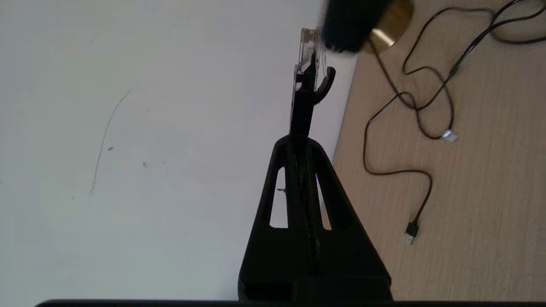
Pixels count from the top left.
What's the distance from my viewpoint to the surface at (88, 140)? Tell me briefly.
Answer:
Maybe 35.8 centimetres.
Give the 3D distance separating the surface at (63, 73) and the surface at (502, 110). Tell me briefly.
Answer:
Roughly 54.2 centimetres in a straight line.
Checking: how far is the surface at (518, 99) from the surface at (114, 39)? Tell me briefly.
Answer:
I'd say 51.4 centimetres.
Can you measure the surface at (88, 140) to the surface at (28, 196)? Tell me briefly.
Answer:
They're about 9.0 centimetres apart.
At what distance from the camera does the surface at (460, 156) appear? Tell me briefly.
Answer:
The camera is 36.4 centimetres from the surface at (460, 156).
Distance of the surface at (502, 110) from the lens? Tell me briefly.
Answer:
The surface at (502, 110) sits about 33.9 centimetres away.
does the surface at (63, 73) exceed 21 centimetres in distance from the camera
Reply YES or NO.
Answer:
YES
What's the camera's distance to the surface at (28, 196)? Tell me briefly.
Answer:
33.0 centimetres.
